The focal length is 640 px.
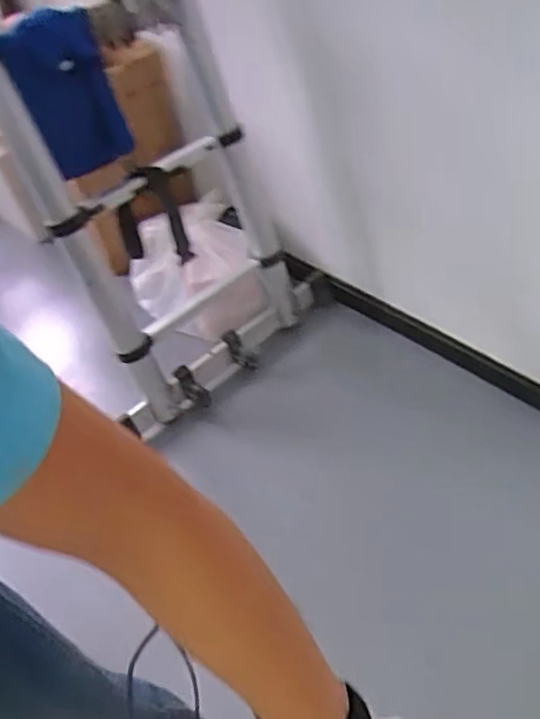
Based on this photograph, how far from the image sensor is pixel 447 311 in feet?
4.671

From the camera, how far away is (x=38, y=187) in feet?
3.784

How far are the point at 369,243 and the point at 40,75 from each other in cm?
73.1

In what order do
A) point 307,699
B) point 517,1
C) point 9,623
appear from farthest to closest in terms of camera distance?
point 517,1, point 9,623, point 307,699

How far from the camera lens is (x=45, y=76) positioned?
105.2cm

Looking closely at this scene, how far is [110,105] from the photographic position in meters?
1.130

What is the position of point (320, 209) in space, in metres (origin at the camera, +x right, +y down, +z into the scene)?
(0.115, -0.339, 1.435)

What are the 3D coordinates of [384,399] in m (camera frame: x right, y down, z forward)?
(0.277, 0.096, 1.532)

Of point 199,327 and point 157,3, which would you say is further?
point 199,327

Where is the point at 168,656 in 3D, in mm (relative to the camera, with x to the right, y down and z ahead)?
(-119, 350, 774)

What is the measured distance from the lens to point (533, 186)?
1037 millimetres

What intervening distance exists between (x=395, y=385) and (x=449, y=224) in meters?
0.440

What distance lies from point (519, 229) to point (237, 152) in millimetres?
585

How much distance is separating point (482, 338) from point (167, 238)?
725 millimetres

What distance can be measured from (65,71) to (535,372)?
3.452 feet

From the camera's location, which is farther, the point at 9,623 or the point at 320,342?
the point at 320,342

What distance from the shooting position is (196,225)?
1551mm

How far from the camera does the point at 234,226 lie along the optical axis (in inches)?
60.55

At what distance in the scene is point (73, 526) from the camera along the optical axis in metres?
0.291

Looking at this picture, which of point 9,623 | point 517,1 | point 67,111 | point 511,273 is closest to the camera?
point 9,623

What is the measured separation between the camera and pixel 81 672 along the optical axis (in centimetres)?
59.4

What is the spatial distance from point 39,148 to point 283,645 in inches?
40.57

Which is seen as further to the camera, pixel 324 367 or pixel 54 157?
pixel 324 367
